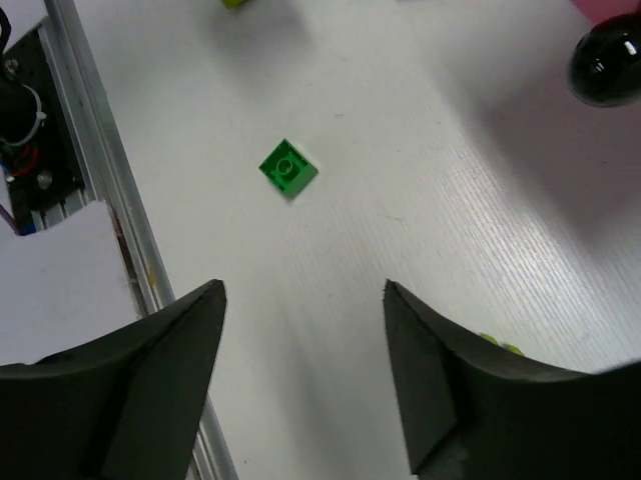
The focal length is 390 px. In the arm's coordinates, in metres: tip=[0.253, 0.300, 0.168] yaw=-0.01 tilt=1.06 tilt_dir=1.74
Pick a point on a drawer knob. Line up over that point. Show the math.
Drawer knob: pixel (606, 65)
Going straight down, the gripper lands at: (376, 296)
Gap right in the picture ≈ 0.110 m
Gap up in the picture ≈ 0.082 m
Picture right, in the arm's axes = (cos(yaw), sin(yaw)) = (cos(-0.01), sin(-0.01)) = (1.000, -0.010)
Picture up, in the arm's axes = (-sin(yaw), cos(yaw)) = (0.010, 1.000)
Move = gap right × picture right + gap up × picture up = 0.110 × (1.000, -0.010) + 0.082 × (0.010, 1.000) = (0.111, 0.081) m
New position = tip + move = (0.253, 0.300) + (0.111, 0.081) = (0.364, 0.381) m
Length of the move = √(0.111² + 0.081²) = 0.137 m
Lined up already (within 0.02 m)? 0.137 ≥ 0.02, so no
